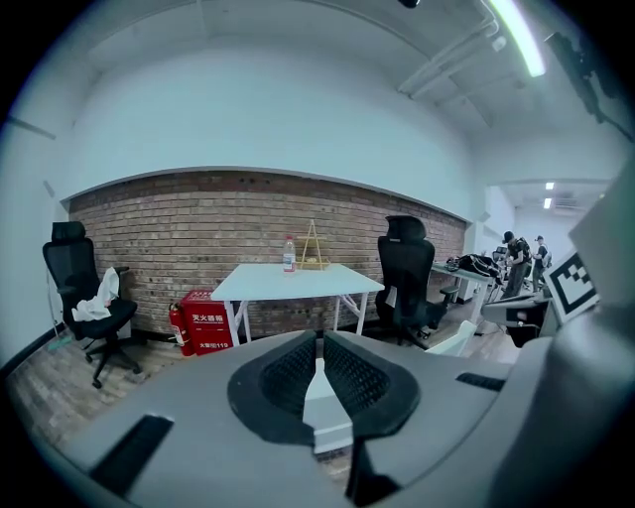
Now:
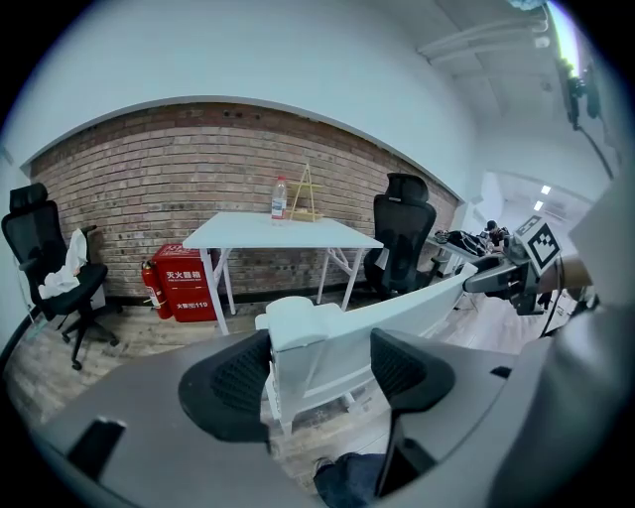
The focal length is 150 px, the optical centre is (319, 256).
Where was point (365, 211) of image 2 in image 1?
[371, 252]
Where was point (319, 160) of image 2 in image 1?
[324, 213]
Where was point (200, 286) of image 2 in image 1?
[222, 328]
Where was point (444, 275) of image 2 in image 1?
[464, 301]
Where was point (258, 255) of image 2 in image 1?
[274, 301]
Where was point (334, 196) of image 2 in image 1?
[341, 243]
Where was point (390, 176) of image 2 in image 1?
[388, 218]
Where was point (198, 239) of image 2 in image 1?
[223, 292]
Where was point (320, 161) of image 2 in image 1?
[325, 213]
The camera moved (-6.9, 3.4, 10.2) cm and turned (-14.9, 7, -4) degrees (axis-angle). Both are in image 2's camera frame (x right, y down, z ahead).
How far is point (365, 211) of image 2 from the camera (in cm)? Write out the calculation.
In image 1: (371, 252)
Lens distortion: small
Without the rotation = (371, 252) rotated by (14.9, -7, 4) degrees = (354, 216)
Parallax in x = 354 - 365 = -11 px
Pixels from centre = 354 - 319 = 35 px
Depth = (focal length × move right - pixels from centre × move ahead) / parallax = (150 × (-6.9) - 35 × 10.2) / (-11) = (-1035 - 357) / (-11) = -1392 / (-11) = 126.5 cm
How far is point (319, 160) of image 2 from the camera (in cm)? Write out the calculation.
In image 1: (324, 213)
Lens distortion: too large to triangulate
Depth ≈ 96.2 cm
